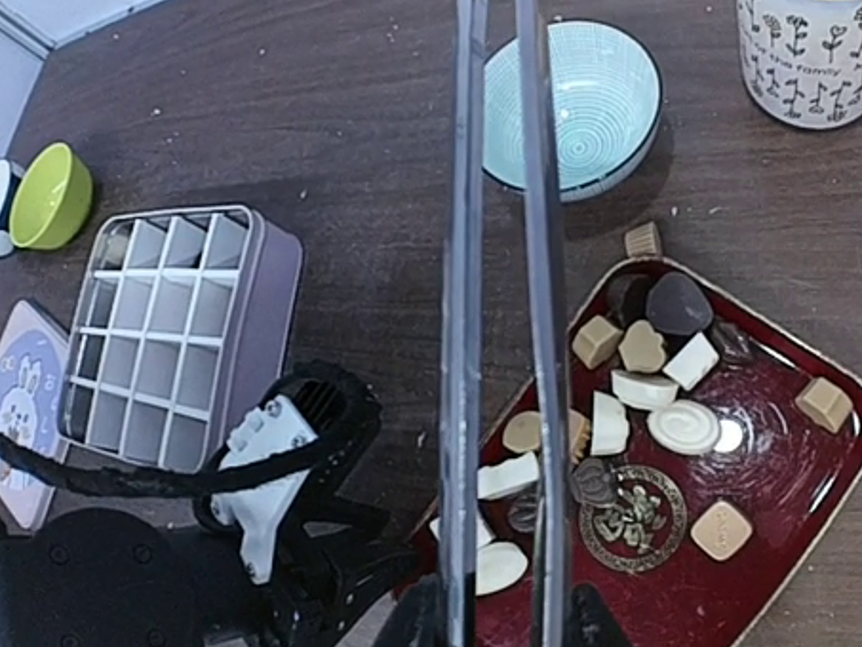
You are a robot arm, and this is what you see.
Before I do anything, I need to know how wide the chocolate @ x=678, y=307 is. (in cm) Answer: 3
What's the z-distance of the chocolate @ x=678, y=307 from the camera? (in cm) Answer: 32
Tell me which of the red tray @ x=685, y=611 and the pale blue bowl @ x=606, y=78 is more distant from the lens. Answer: pale blue bowl
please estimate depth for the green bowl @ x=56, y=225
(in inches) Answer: 20
